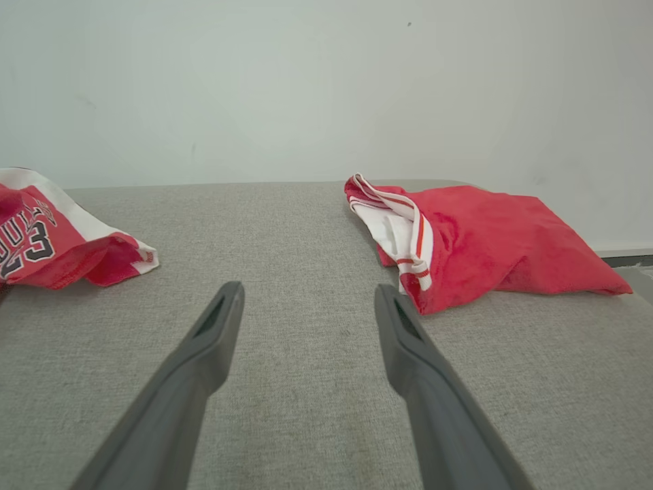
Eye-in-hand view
Compute the depth of the surface at (451, 318) in camera coordinates. (in inches)
=> 9.4 inches
The surface at (432, 332) — depth? (in inches)
=> 8.9 inches
Can you estimate how far the surface at (561, 28) is from the surface at (614, 379)? (in inches)
=> 25.5 inches
Tell me the distance from the viewpoint to the surface at (405, 319). (in inches)
=> 3.6 inches
Give the depth of the surface at (271, 254) relative to the camera. (in inches)
=> 11.0 inches
What's the z-distance of the surface at (309, 107) from the camera? (in inches)
=> 23.7 inches
Which is farther away in this picture, the surface at (561, 28) or the surface at (614, 379)?
=> The surface at (561, 28)
